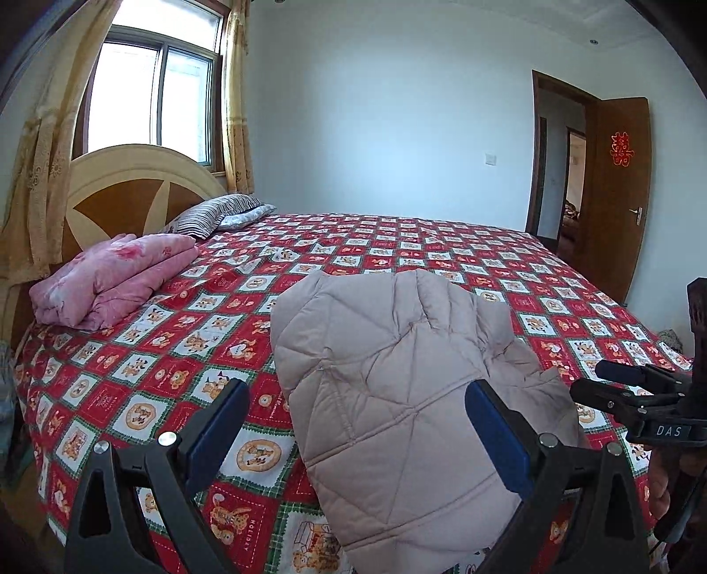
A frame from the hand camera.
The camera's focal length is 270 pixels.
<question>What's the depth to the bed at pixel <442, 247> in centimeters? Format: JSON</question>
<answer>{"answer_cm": 90.2}</answer>
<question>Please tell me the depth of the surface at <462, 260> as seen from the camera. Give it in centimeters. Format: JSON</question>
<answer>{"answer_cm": 81.1}</answer>
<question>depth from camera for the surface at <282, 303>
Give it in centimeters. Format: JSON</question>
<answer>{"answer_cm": 29.3}</answer>
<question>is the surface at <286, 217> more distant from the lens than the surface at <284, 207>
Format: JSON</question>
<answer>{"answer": false}</answer>
